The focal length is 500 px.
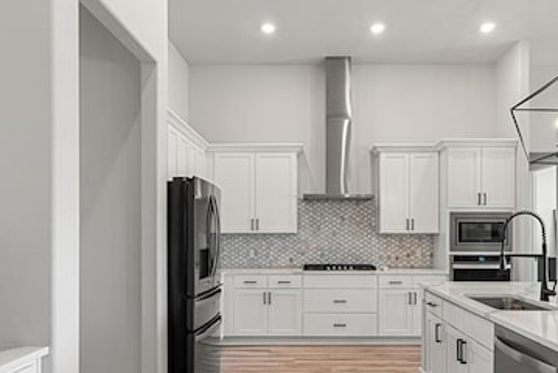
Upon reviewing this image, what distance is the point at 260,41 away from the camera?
19.3 ft

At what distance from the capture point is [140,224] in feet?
10.6

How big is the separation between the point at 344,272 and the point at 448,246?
1.24 meters

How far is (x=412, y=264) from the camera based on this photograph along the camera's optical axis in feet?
20.4

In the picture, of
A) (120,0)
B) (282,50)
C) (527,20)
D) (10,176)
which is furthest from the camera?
(282,50)

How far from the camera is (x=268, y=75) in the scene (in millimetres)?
6658

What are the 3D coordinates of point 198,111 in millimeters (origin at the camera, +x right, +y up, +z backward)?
(-1018, 948, -6680)

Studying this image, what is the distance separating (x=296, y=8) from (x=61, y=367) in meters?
4.13

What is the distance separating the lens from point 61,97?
6.50 feet

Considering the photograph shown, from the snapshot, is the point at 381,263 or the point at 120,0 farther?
the point at 381,263

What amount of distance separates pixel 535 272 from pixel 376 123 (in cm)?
268

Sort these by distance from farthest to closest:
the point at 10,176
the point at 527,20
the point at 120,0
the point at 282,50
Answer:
the point at 282,50, the point at 527,20, the point at 120,0, the point at 10,176

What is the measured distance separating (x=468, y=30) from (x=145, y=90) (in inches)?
149

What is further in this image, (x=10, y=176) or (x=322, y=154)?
(x=322, y=154)

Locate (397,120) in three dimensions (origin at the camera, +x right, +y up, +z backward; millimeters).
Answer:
(1538, 837, -6471)

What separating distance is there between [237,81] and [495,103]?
332 centimetres

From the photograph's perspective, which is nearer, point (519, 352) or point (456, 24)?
point (519, 352)

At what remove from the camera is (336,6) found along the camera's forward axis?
16.5 ft

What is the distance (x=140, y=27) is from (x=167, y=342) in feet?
6.43

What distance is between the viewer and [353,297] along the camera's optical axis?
5720 mm

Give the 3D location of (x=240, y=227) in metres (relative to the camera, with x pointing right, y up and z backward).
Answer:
(-0.45, -0.51, -6.07)

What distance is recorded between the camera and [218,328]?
13.3 feet

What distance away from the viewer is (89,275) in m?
3.26
